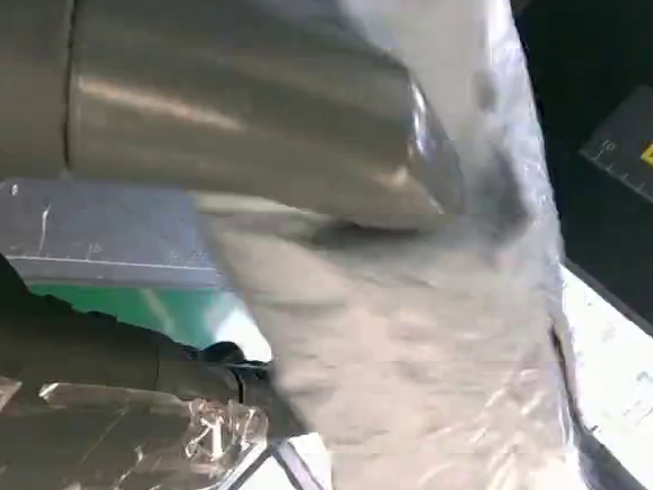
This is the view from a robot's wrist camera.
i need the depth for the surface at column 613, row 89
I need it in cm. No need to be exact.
Approximately 30 centimetres

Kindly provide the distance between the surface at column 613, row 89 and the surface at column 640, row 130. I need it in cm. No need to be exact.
Approximately 3 centimetres

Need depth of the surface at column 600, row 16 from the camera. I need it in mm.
Approximately 306 millimetres

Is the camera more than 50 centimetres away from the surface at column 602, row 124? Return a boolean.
False

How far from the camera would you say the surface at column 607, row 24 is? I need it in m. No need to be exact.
Approximately 0.30 metres

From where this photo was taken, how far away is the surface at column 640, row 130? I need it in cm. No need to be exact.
Approximately 29 centimetres

